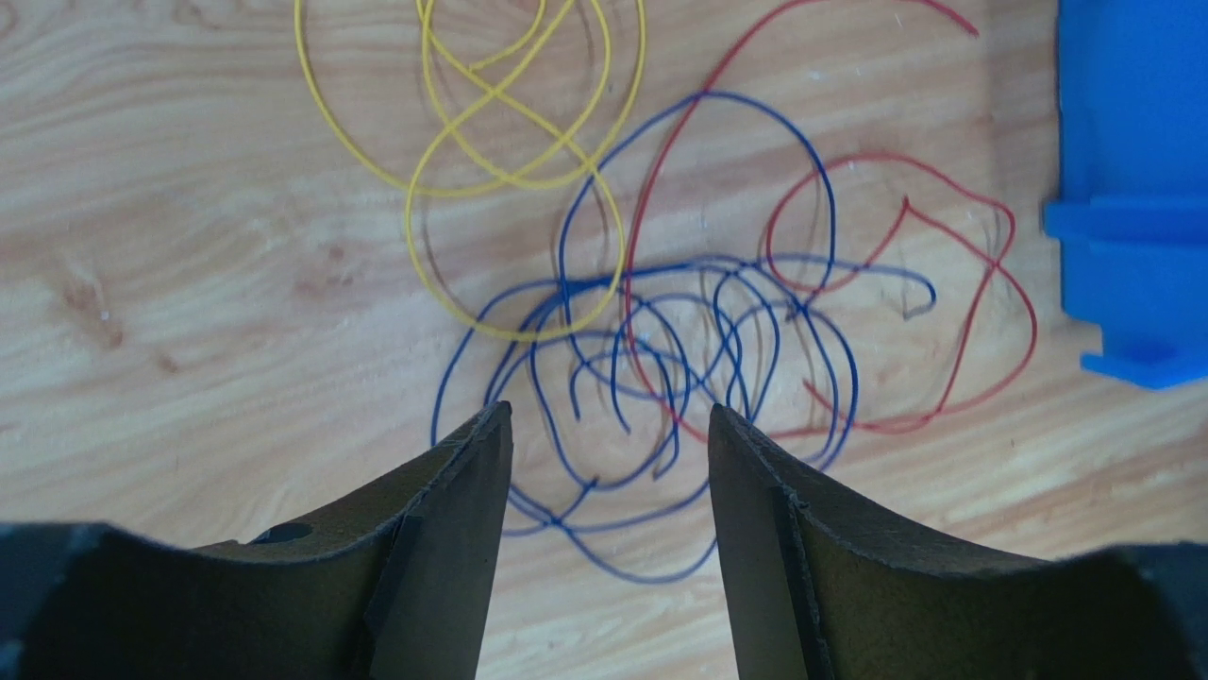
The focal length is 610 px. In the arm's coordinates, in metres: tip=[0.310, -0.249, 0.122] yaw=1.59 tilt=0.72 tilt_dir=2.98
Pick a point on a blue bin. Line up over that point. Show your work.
Blue bin: pixel (1126, 218)
Where the gripper would land: (570, 345)
Offset right in the picture ≈ 0.214 m
Offset up in the picture ≈ 0.055 m
Picture right, in the arm's axes = (cos(yaw), sin(yaw)) = (cos(1.59), sin(1.59)) = (-0.019, 1.000)
Picture up, in the arm's axes = (-sin(yaw), cos(yaw)) = (-1.000, -0.019)
Move = offset right * picture right + offset up * picture up = 0.214 * (-0.019, 1.000) + 0.055 * (-1.000, -0.019) = (-0.059, 0.213) m
Goal = tip + move = (0.310, -0.249) + (-0.059, 0.213) = (0.251, -0.036) m
Distance to move = sqrt((-0.059)^2 + 0.213^2) = 0.221 m
Lined up before the move (within 0.02 m)? 0.221 >= 0.02, so no
